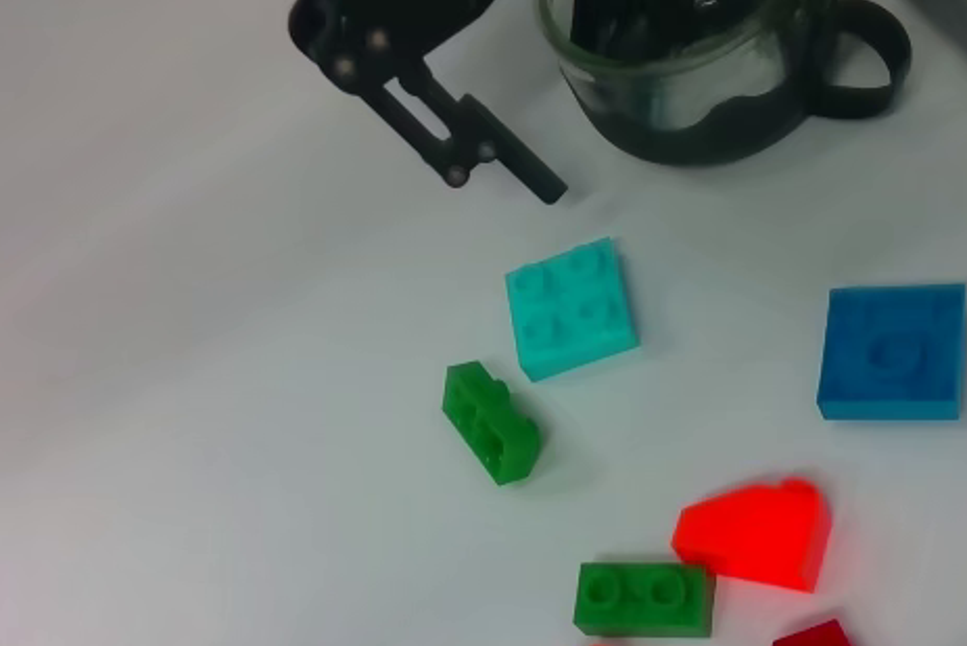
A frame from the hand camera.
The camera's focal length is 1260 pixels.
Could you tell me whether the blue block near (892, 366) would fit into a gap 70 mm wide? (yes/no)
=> Yes.
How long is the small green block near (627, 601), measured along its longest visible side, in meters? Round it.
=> 0.03 m.
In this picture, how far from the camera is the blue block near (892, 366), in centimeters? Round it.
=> 30 cm.
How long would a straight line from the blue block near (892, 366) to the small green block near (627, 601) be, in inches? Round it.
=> 3 in.
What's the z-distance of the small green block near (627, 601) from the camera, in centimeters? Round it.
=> 30 cm.
